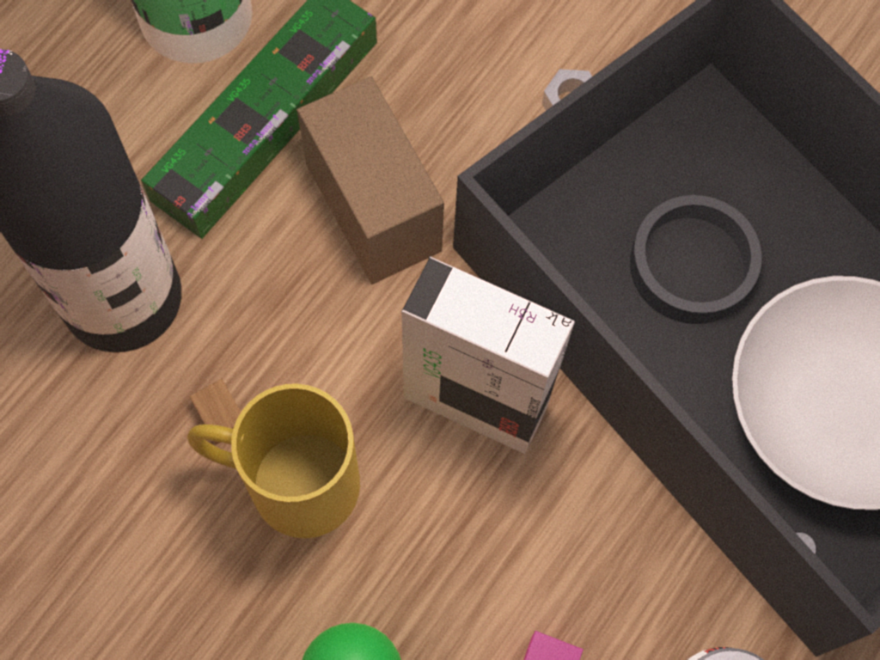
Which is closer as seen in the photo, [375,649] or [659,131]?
[375,649]

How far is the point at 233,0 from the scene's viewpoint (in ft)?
3.33

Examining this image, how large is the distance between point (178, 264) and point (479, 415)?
10.01 inches

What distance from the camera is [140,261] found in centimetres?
87.6

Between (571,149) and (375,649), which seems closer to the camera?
(375,649)

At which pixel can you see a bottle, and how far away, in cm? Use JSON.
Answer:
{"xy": [81, 213], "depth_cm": 77.4}

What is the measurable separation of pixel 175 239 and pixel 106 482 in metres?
0.19

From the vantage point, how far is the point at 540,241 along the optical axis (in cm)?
101.0

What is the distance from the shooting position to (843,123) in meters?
0.97

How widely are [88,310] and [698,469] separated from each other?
407 millimetres

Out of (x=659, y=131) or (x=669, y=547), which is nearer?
(x=669, y=547)

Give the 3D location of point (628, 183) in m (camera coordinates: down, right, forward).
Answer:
(-0.109, 0.141, 1.027)

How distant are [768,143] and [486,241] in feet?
0.83

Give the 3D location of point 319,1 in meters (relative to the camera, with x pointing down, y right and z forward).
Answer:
(-0.248, -0.091, 1.036)

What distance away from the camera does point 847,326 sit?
38.46 inches

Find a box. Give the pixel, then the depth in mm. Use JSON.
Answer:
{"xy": [480, 354], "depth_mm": 811}

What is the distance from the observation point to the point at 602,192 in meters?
1.02

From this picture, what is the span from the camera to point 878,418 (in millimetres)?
965

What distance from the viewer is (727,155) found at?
3.401 feet
